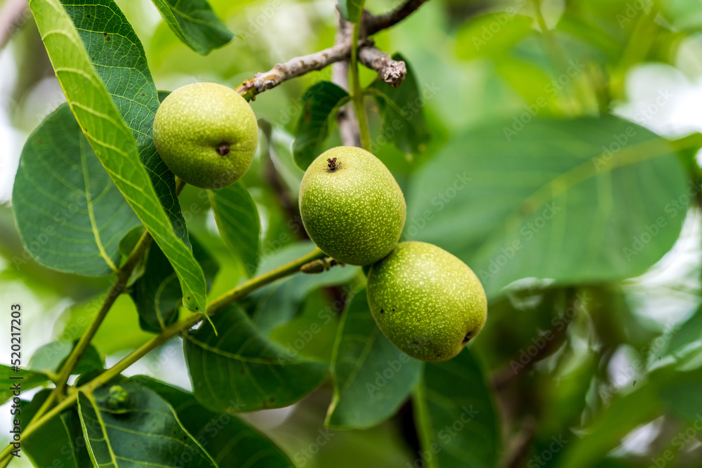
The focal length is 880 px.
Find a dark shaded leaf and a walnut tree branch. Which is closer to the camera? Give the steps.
Dark shaded leaf: at (245, 366), depth ≈ 34.9 cm
Walnut tree branch: at (293, 69), depth ≈ 29.7 cm
Depths: 29.7 < 34.9
Closer to the camera: walnut tree branch
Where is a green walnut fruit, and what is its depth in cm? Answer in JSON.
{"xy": [425, 301], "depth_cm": 30.4}
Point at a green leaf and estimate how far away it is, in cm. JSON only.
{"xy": [552, 201], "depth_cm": 42.8}
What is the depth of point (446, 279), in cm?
30.7
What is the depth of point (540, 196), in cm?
42.8
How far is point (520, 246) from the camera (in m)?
0.41
